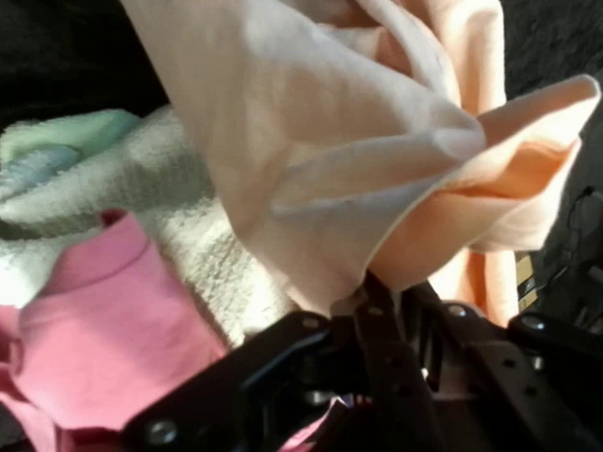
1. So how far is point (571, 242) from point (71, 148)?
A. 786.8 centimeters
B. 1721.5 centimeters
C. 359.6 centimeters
C
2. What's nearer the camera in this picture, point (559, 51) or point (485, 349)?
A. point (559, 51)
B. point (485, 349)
B
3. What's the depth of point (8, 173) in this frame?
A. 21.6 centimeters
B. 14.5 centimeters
A
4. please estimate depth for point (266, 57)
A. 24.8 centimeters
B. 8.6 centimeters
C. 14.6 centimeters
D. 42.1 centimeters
C
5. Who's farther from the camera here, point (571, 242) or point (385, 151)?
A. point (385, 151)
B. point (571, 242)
B
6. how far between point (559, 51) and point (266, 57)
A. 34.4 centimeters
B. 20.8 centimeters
A
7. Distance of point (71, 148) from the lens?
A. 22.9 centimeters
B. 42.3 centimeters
A
